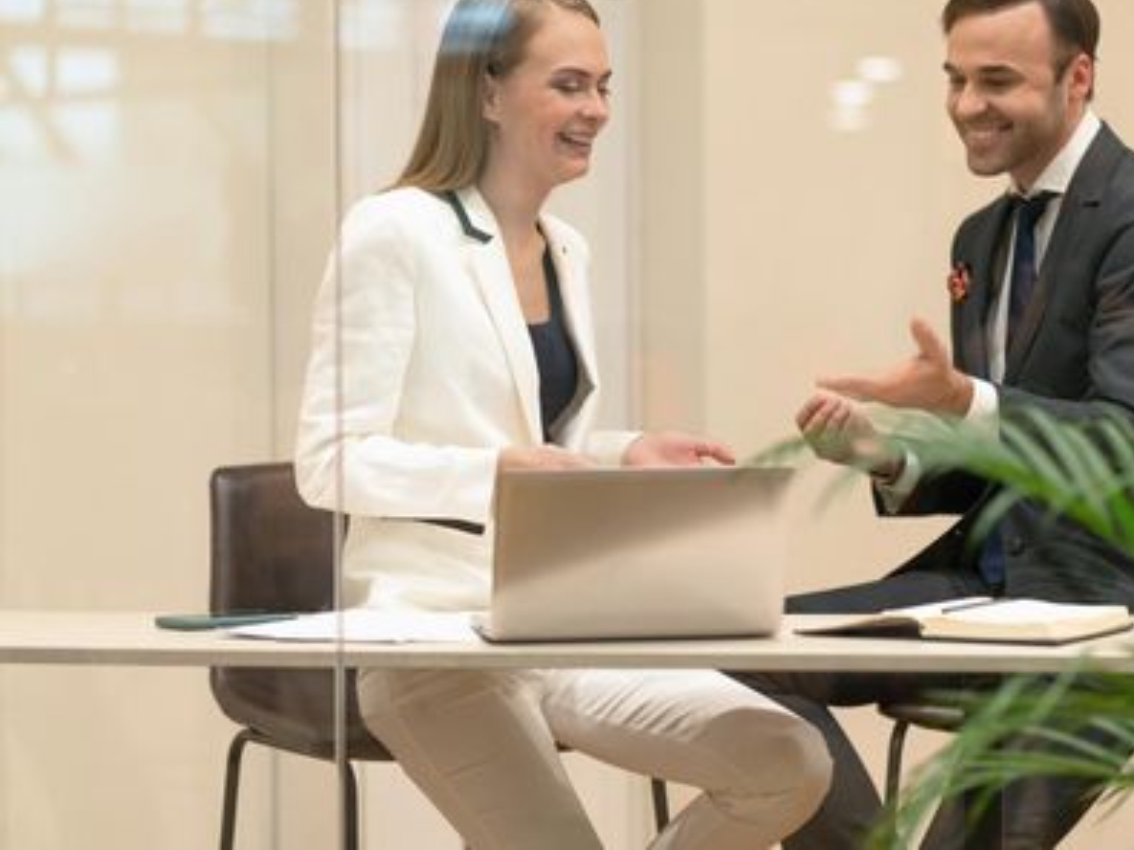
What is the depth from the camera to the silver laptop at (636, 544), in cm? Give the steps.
Edge pixels: (492, 555), (784, 549)
Real size across the line of sight ~ 30.8 cm
Size in pixels = sqrt((784 - 492)**2 + (555 - 549)**2) = 292 px
Focal length ~ 4730 px
Depth = focal length * real size / size in pixels = 4730 * 30.8 / 292 = 498.9 cm
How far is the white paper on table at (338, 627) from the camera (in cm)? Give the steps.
Edge pixels: (227, 632), (477, 632)
Real size across the line of sight ~ 27.5 cm
Size in pixels = 477 - 227 = 250 px
Depth = focal length * real size / size in pixels = 4730 * 27.5 / 250 = 520.3 cm
